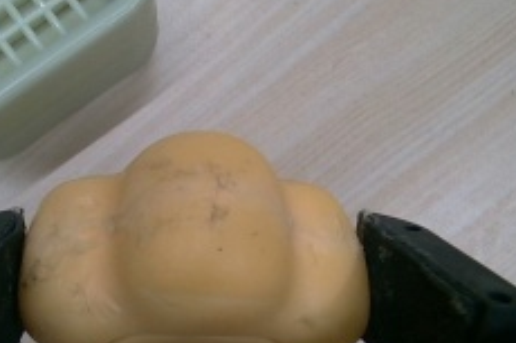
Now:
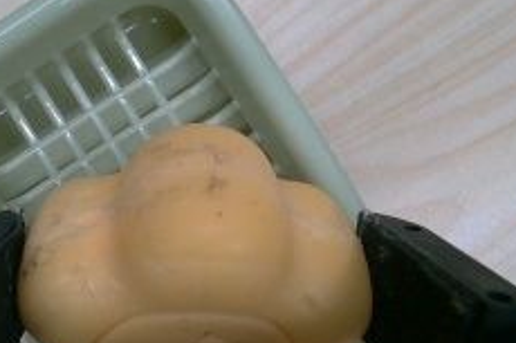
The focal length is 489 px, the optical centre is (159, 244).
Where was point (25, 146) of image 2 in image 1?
out of view
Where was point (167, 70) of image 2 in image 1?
out of view
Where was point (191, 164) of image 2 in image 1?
moved
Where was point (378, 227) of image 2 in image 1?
on the gripper
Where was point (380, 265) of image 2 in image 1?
on the gripper
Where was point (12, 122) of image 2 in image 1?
out of view
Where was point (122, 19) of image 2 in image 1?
out of view
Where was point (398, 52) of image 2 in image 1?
out of view
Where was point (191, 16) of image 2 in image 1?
out of view
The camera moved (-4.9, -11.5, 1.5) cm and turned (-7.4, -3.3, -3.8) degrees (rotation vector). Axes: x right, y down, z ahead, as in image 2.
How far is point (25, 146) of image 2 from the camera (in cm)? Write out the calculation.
In image 1: out of view, so can't triangulate
Depth ≈ 13.1 cm
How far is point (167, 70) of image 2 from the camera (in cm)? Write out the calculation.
In image 1: out of view, so can't triangulate
Depth ≈ 12.9 cm
